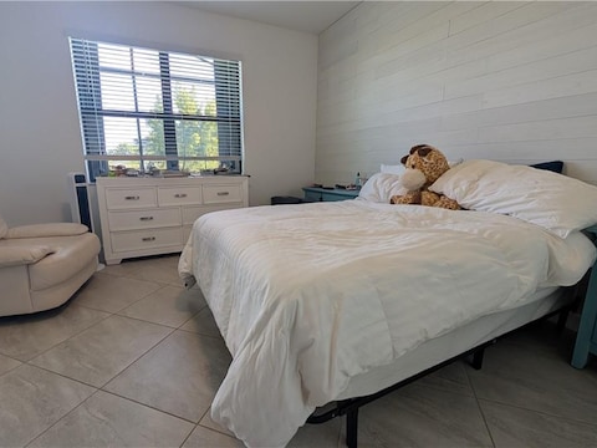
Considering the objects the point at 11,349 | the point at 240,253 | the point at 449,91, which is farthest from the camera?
the point at 449,91

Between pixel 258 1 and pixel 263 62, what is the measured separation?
2.04ft

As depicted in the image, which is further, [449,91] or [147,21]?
[147,21]

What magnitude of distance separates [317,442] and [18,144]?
341 cm

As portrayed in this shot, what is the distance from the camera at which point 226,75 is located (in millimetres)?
3341

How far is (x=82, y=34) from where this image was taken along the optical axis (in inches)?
101

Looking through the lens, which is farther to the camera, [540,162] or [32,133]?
[32,133]

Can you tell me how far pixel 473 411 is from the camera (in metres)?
1.19

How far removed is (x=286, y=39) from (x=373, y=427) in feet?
13.0

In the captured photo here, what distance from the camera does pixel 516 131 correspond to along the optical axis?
195 cm

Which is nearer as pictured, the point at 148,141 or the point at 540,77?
the point at 540,77

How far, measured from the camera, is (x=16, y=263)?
1.53 metres

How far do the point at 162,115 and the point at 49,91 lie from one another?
100cm

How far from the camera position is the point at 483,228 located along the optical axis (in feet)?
4.08

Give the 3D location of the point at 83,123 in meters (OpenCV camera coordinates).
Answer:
(-2.18, -1.01, 2.72)

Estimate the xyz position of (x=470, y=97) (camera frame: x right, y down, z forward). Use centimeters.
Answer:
(123, -91, 216)

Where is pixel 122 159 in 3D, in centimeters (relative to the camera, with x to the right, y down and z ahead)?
(-190, -68, 291)

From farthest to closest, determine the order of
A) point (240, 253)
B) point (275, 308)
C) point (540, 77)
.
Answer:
point (540, 77), point (240, 253), point (275, 308)

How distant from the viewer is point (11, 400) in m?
1.09

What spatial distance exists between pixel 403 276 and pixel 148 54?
339 cm

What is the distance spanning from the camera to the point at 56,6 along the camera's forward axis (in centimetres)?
244

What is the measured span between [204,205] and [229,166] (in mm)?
750

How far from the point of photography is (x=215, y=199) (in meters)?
3.10
